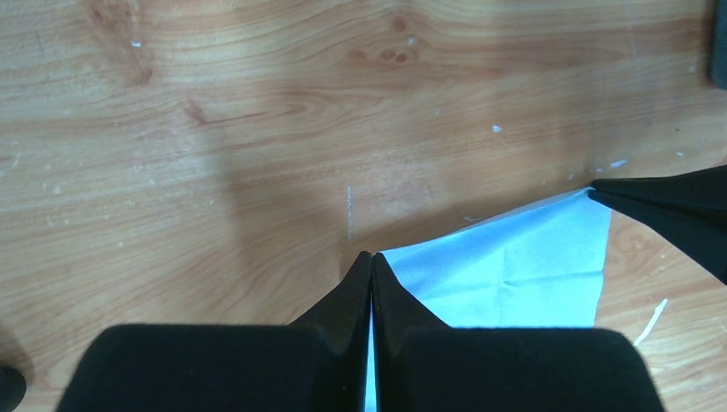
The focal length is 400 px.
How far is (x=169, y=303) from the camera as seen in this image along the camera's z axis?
0.152m

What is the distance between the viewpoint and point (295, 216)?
15.5 cm

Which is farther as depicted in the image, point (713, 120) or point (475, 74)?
point (713, 120)

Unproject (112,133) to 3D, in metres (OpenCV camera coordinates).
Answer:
(-0.082, -0.024, 0.131)

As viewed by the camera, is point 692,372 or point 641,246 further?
point 692,372

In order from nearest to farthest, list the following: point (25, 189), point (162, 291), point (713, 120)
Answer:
point (25, 189) → point (162, 291) → point (713, 120)

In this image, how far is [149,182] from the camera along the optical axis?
0.138 m

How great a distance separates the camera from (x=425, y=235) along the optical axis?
0.171 meters

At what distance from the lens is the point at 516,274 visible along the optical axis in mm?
189

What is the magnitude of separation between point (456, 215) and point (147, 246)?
0.122 metres

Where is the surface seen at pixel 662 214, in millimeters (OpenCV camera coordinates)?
(109, 3, 142)

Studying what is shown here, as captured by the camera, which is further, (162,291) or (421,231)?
(421,231)

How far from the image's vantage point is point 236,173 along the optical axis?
0.475 ft

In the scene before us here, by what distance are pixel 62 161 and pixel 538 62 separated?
0.178 meters

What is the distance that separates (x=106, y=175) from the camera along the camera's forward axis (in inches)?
5.28

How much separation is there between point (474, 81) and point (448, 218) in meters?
0.057

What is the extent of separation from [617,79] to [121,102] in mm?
197

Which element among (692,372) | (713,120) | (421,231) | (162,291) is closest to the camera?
(162,291)

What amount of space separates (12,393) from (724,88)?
0.317 meters

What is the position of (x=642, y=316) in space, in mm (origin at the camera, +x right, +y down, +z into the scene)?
(160, 64, 221)

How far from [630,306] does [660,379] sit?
0.225ft

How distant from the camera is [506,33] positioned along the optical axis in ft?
0.509

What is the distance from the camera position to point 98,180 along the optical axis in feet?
0.440
